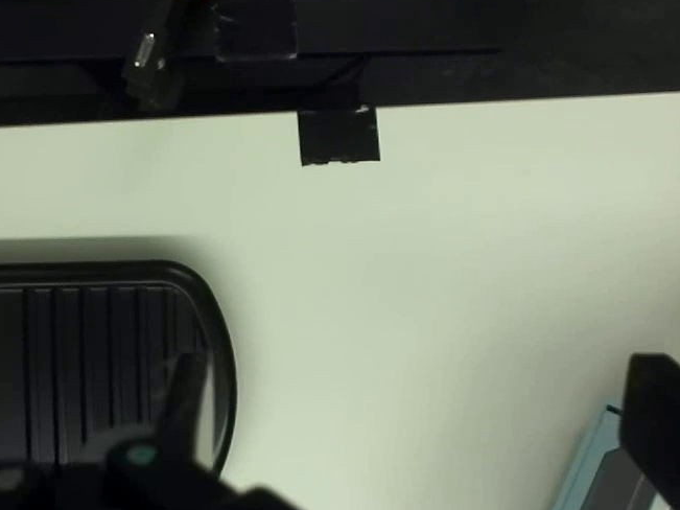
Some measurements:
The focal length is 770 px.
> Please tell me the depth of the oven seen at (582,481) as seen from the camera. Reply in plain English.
The camera is 18.2in from the oven seen at (582,481).
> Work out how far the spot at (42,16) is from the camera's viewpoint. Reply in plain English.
17.8in or so.
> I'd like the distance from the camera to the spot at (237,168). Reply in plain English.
Around 19.1in.
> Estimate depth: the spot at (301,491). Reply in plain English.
Its depth is about 19.1in.
